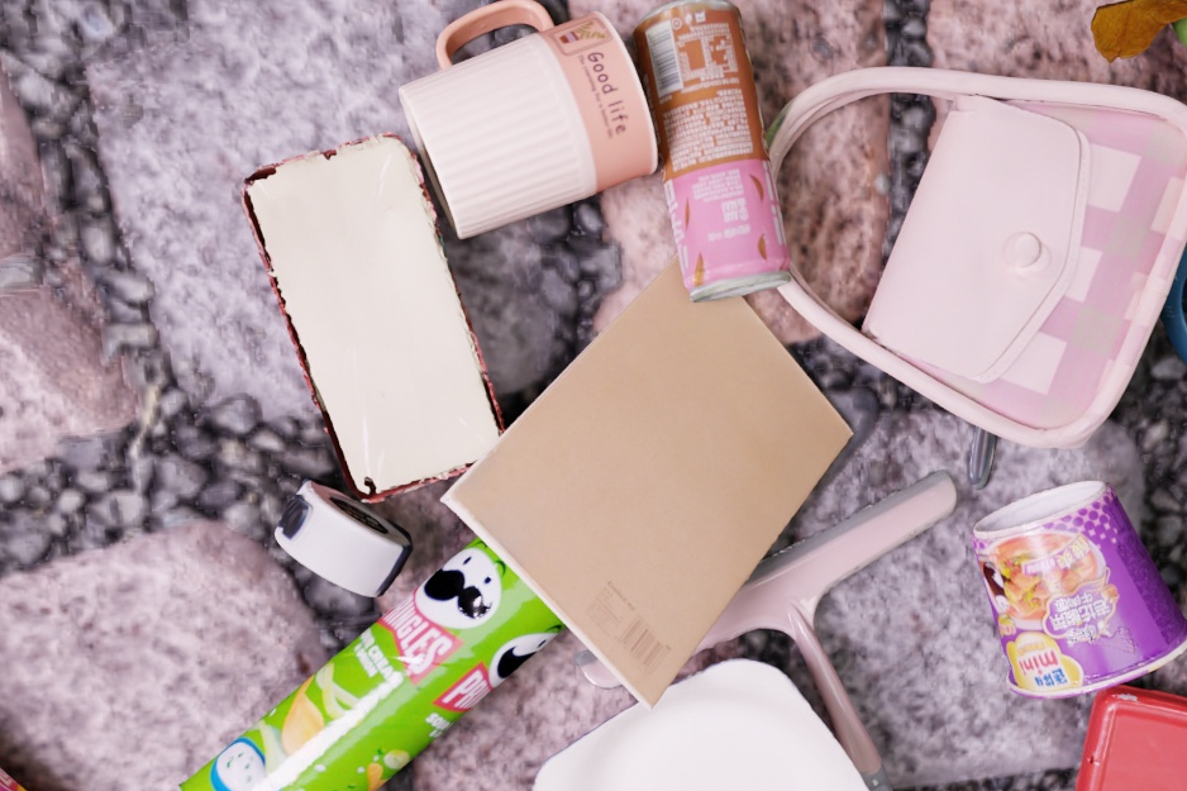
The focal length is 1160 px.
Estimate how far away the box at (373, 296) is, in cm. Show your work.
Edge pixels: (317, 152), (433, 483)
Real size ≈ 17.4 cm
Size in pixels = √((433 - 317)² + (483 - 152)²) = 351 px
Depth = focal length × real size / size in pixels = 1160 × 17.4 / 351 = 57.5 cm
